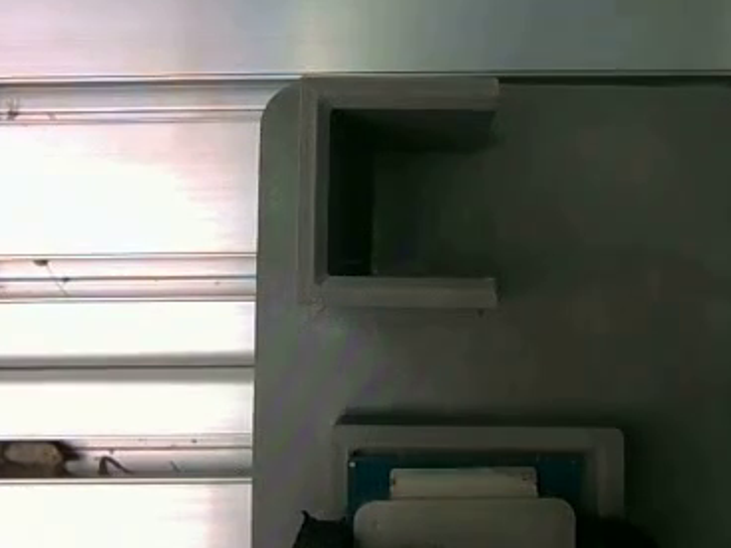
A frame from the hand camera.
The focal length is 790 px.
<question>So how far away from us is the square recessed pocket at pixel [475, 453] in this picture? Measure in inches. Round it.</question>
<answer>6 inches</answer>
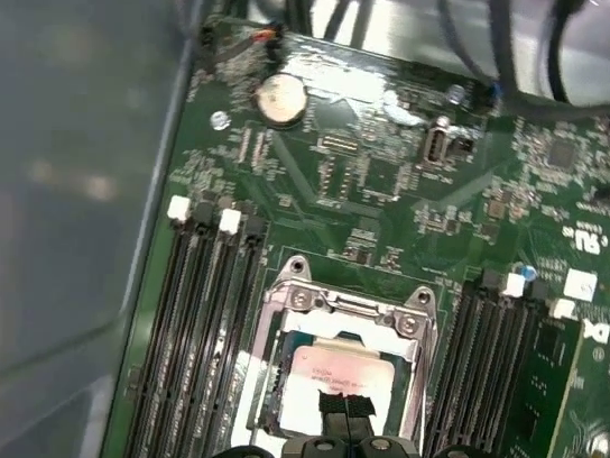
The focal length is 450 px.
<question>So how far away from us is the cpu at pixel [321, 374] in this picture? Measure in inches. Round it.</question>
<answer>7 inches</answer>
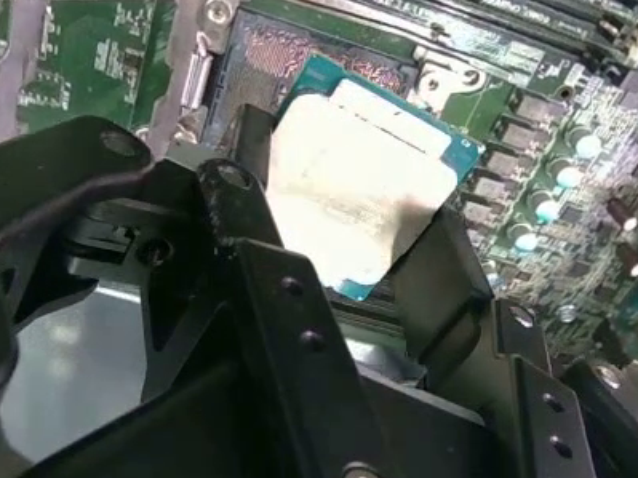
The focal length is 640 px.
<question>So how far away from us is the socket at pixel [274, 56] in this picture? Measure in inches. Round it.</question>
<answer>8 inches</answer>
